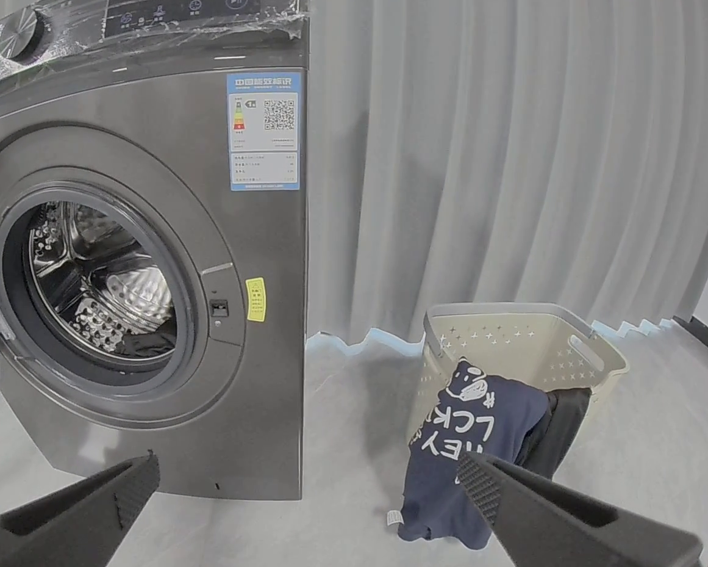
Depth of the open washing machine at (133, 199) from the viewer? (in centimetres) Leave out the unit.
28.0

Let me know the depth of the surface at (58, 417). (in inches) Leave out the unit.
15.1

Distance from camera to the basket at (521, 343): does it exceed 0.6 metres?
Yes

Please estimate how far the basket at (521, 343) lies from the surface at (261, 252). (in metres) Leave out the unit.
0.663

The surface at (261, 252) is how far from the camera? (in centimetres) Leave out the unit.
31.7

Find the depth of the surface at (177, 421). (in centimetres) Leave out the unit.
41.2

